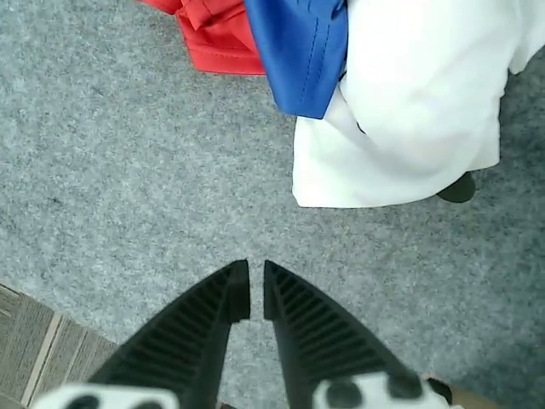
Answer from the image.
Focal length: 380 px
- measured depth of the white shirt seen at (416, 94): 157 mm
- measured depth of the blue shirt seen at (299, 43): 179 mm
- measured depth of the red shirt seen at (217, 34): 225 mm
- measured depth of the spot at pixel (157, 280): 265 mm
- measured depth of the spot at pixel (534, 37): 176 mm
